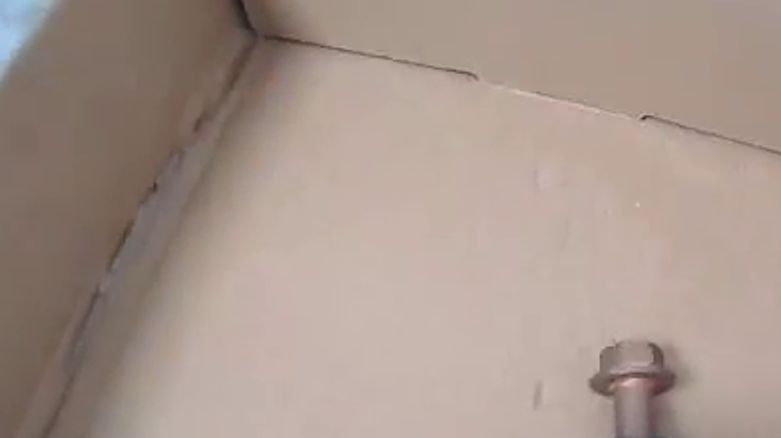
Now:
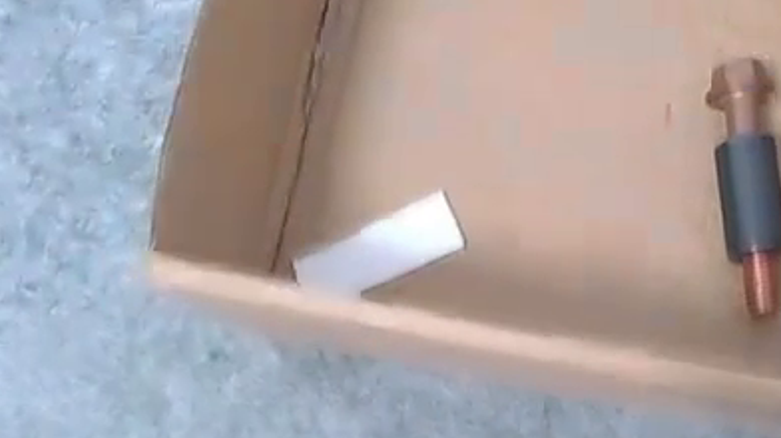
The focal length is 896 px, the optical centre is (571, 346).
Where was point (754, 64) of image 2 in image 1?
[651, 349]
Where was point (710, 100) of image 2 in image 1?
[594, 385]
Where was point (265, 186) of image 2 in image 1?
out of view
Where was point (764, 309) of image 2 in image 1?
out of view
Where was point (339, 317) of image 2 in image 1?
out of view
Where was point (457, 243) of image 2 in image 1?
out of view
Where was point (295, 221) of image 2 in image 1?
out of view
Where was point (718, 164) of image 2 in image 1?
out of view
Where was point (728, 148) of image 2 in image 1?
out of view
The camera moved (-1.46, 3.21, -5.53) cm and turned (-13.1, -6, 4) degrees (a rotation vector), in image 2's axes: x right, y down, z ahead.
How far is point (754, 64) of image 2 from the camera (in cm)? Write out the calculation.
Match in image 1: (651, 349)
Lens distortion: small
With the camera's turn undone = (651, 349) rotated by (13.1, 6, -4) degrees = (743, 130)
Parallax in y = 130 − 64 = 66 px
Pixels from centre = 130 − 346 = -216 px
Depth = (focal length × move down − pixels from centre × move ahead) ÷ parallax = (896 × 3.21 − (-216) × (-5.53)) ÷ 66 = (2876.16 − 1194.48) ÷ 66 = 1681.68 ÷ 66 = 25.5 cm
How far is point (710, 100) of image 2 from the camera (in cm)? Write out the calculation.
Match in image 1: (594, 385)
Lens distortion: small
With the camera's turn undone = (594, 385) rotated by (13.1, 6, -4) degrees = (685, 173)
Parallax in y = 173 − 100 = 73 px
Pixels from centre = 173 − 346 = -173 px
Depth = (focal length × move down − pixels from centre × move ahead) ÷ parallax = (896 × 3.21 − (-173) × (-5.53)) ÷ 73 = (2876.16 − 956.69) ÷ 73 = 1919.47 ÷ 73 = 26.3 cm
